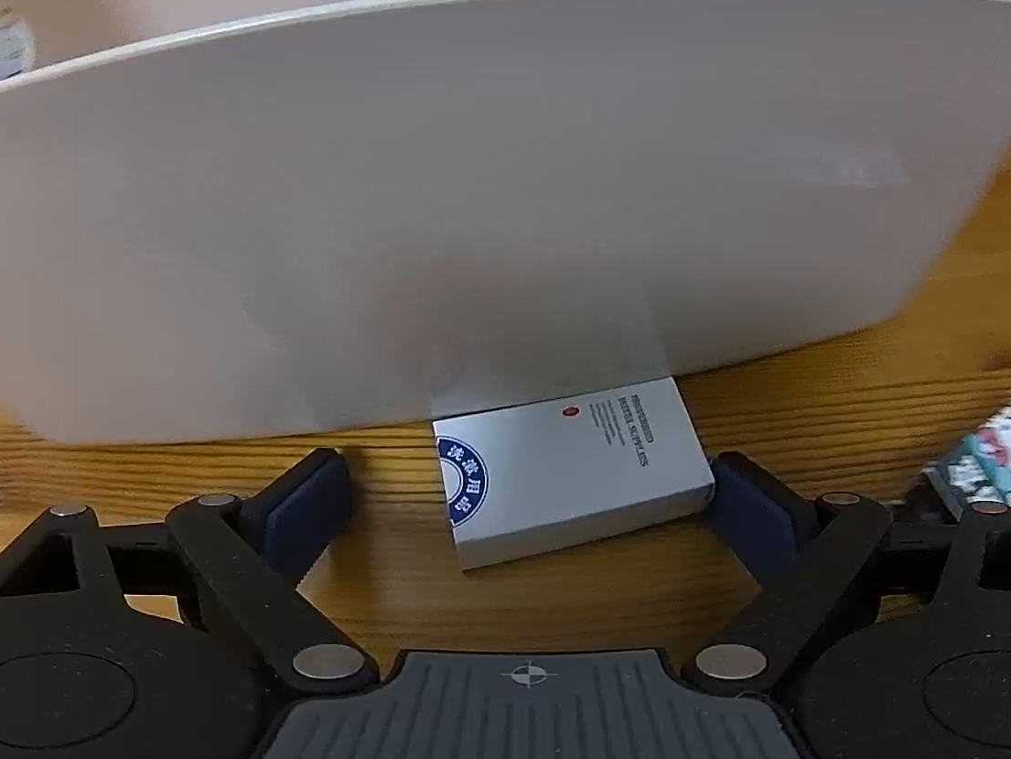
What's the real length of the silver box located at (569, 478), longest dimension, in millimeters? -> 58 mm.
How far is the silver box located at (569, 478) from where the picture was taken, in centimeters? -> 15 cm.
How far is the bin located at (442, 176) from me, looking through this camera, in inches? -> 4 in.
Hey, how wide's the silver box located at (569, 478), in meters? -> 0.03 m.
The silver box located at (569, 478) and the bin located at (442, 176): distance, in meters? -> 0.08 m.
